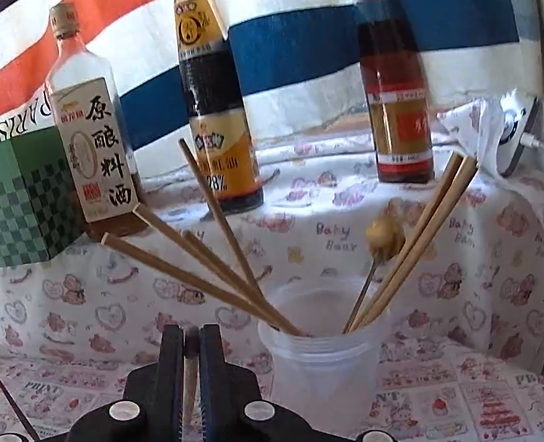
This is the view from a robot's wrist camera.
(1) what's the real distance pixel [486, 38] to pixel [309, 121]
A rough figure will do. Tell me briefly.
Solution: The actual distance between pixel [486, 38] and pixel [309, 121] is close to 21 centimeters.
(2) what's the real distance pixel [20, 70] to pixel [18, 138]
A rough figure will do. Tell me briefly.
Solution: The actual distance between pixel [20, 70] and pixel [18, 138] is close to 16 centimeters.
(3) what's the real distance pixel [222, 433] to pixel [368, 338]
A rough figure will do. Tell me briefly.
Solution: The actual distance between pixel [222, 433] and pixel [368, 338] is close to 19 centimeters.
(4) Estimate how far from the lens pixel [309, 121] is. A rough figure will do. Tell me briefly.
Solution: The distance between the lens and pixel [309, 121] is 33 centimeters.
